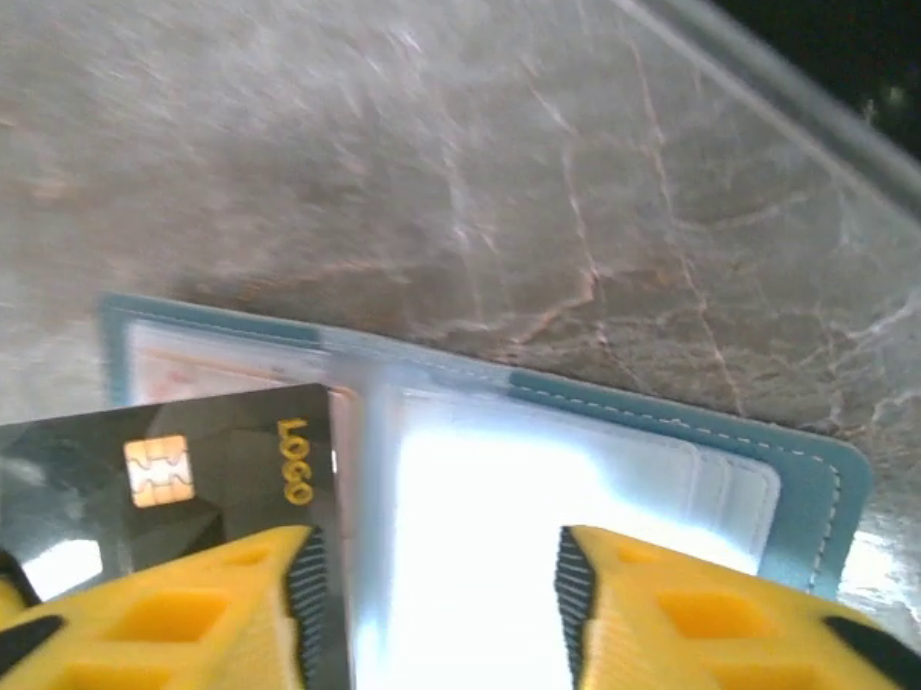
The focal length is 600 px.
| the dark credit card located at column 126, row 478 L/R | left |
